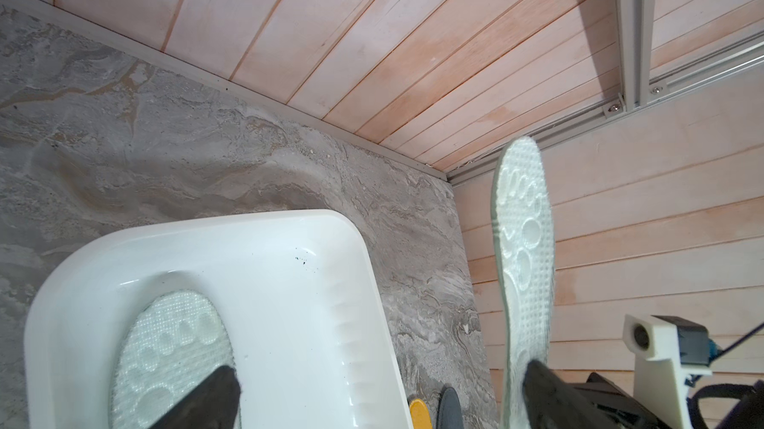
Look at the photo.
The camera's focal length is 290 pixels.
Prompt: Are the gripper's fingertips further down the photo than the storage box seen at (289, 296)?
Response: yes

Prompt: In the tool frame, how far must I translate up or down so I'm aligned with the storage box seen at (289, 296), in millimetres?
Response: 124 mm down

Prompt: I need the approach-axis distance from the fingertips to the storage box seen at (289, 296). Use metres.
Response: roughly 0.17 m

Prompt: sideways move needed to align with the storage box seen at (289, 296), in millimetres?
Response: 98 mm left

